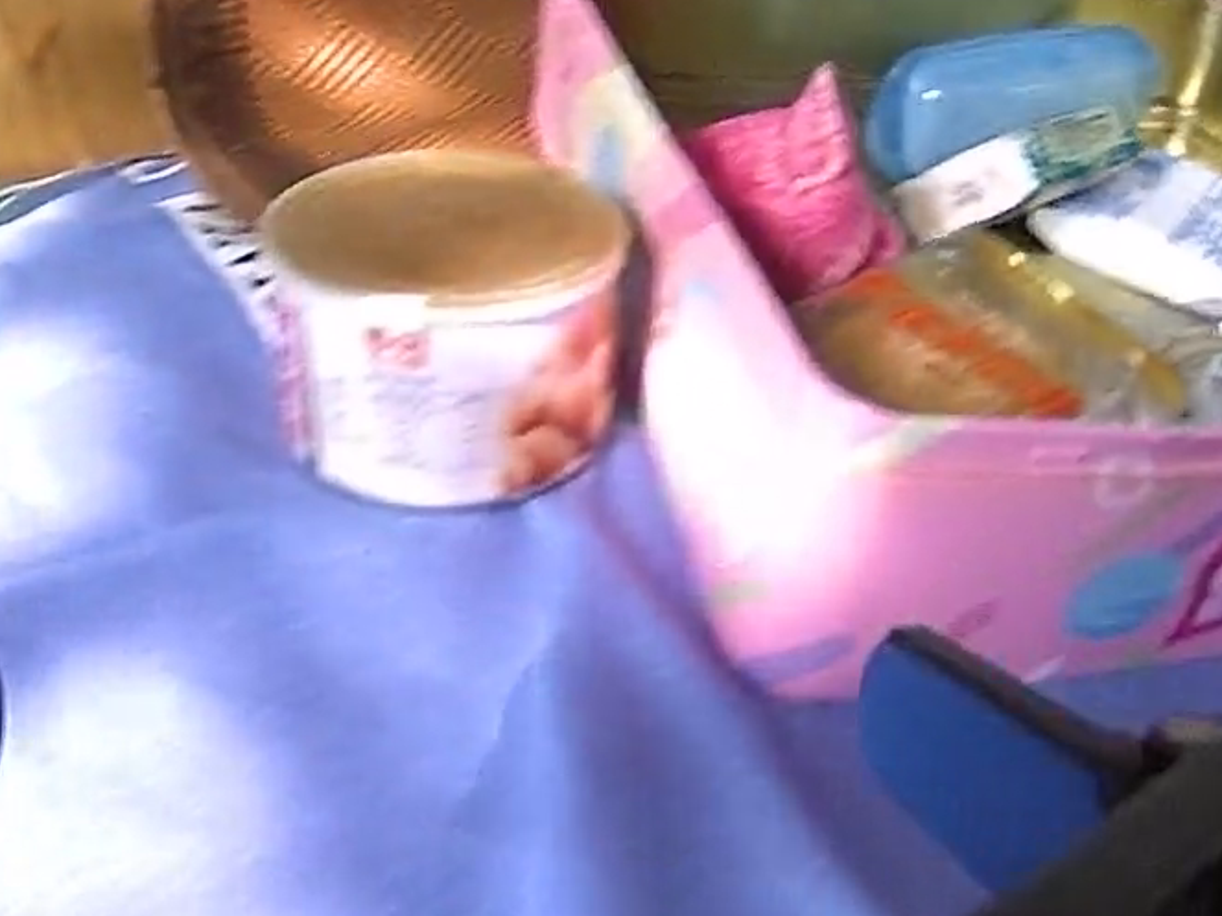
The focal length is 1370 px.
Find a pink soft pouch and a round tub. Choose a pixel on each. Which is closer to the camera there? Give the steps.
Pink soft pouch: pixel (787, 185), depth ~ 35.9 cm
Round tub: pixel (456, 351), depth ~ 29.2 cm
Depths: 29.2 < 35.9
Answer: round tub
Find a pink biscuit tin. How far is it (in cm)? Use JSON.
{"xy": [972, 535], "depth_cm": 24.1}
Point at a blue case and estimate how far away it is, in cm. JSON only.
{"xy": [1009, 93], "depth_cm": 43.4}
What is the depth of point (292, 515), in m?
0.31
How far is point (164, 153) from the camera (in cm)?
51.4
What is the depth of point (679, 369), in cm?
30.8
